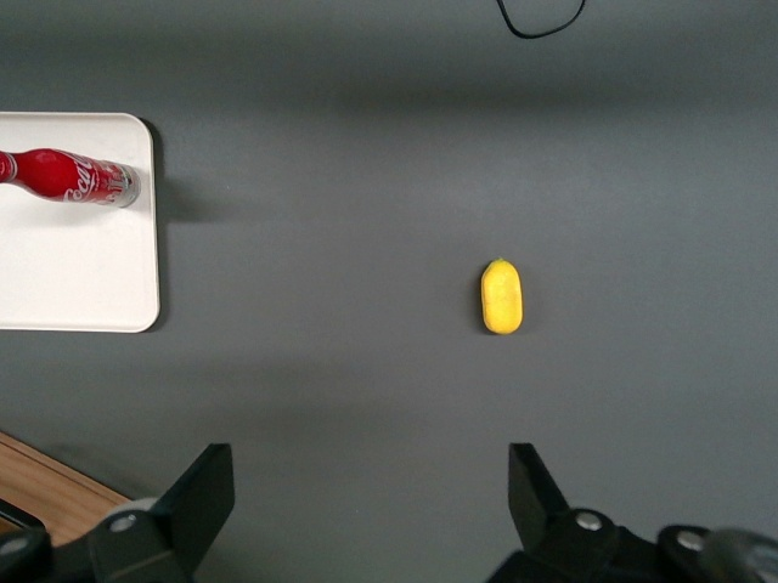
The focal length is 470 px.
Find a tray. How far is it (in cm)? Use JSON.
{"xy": [77, 261], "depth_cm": 58.2}
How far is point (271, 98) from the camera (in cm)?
55.5
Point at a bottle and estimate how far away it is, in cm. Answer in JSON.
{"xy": [55, 175], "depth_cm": 44.6}
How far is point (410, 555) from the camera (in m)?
0.622
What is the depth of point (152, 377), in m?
0.599
